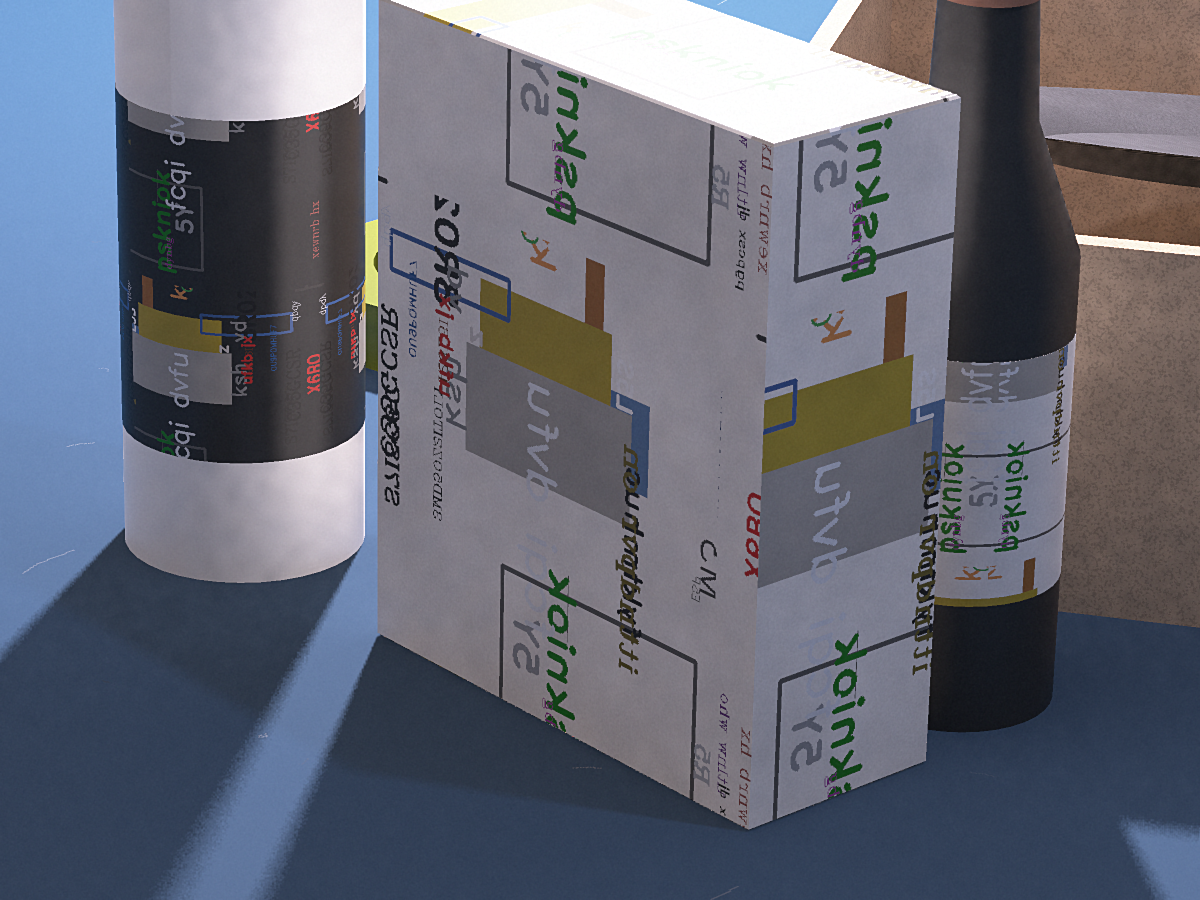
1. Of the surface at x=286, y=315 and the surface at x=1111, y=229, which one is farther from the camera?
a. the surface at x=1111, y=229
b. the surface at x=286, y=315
a
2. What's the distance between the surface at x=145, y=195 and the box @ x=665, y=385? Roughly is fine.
0.2 m
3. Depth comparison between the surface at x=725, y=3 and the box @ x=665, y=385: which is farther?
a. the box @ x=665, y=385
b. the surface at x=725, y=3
b
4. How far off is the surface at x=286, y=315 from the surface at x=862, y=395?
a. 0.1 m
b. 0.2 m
b
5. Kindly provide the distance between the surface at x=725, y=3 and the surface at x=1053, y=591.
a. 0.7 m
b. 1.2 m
a
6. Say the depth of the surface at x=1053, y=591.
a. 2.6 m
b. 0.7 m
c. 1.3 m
c
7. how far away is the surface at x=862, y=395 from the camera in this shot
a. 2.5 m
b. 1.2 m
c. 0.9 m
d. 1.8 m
b
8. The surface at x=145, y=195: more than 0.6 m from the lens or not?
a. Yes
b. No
a
